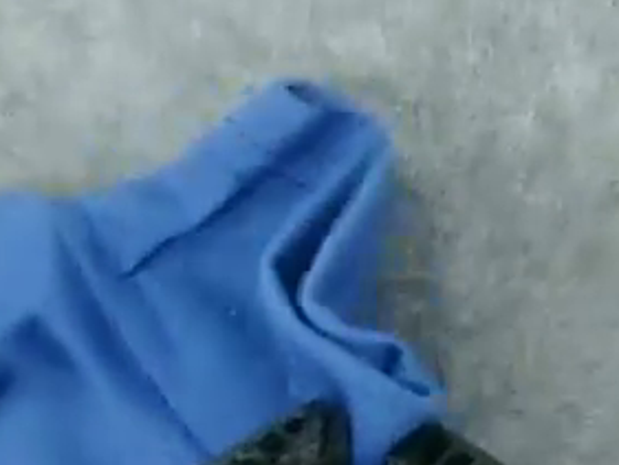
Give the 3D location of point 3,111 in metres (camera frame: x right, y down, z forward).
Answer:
(-0.053, -0.021, 0.184)

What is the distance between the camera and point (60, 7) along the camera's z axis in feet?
0.603

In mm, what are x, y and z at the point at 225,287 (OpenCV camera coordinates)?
(-14, 9, 169)

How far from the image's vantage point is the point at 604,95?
0.177 metres

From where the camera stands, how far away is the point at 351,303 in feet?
0.540

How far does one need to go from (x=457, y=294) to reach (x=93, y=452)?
68 millimetres

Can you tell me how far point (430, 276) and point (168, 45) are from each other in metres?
0.062

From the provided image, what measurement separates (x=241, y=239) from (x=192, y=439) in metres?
0.034

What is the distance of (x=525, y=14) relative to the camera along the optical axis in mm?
178

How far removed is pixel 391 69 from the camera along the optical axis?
18.0cm

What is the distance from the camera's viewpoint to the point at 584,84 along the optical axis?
177 mm

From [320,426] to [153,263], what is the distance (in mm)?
57

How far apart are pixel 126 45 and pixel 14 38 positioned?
19 millimetres

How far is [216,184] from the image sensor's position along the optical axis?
169 mm

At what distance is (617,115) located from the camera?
17.7 centimetres

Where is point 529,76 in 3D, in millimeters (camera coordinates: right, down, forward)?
(39, -28, 178)

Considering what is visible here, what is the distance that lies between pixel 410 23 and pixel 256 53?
0.092 feet

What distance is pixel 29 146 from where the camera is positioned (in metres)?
0.183
